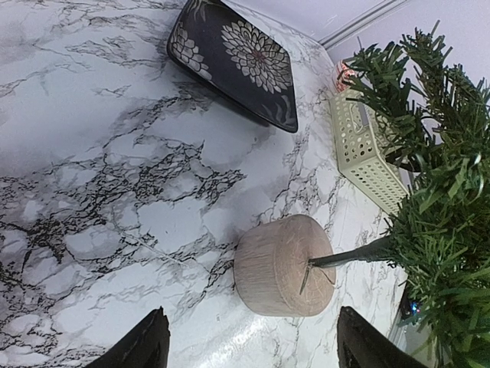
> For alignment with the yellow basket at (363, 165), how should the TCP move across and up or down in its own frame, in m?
right 0.190 meters and down 0.046 meters
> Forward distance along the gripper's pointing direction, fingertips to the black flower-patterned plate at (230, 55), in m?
0.296 meters
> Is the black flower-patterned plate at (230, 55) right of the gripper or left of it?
left
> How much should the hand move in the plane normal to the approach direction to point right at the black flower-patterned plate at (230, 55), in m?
left 0.027 meters and up 0.118 meters
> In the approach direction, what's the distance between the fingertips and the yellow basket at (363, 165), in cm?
32.6 centimeters
